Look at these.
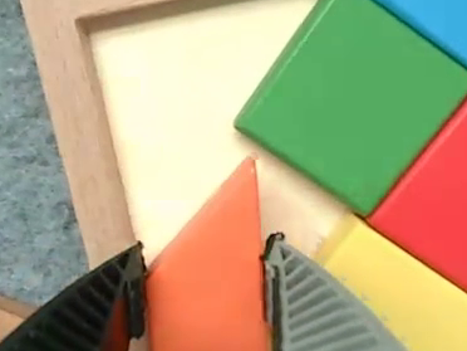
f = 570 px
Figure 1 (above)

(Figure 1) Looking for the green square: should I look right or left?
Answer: Right
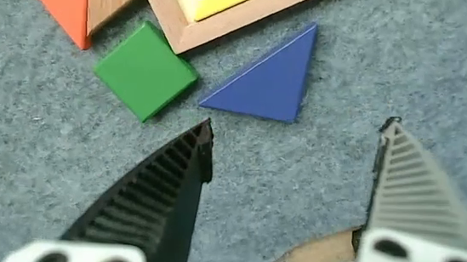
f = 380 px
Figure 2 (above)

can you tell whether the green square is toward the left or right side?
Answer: Left
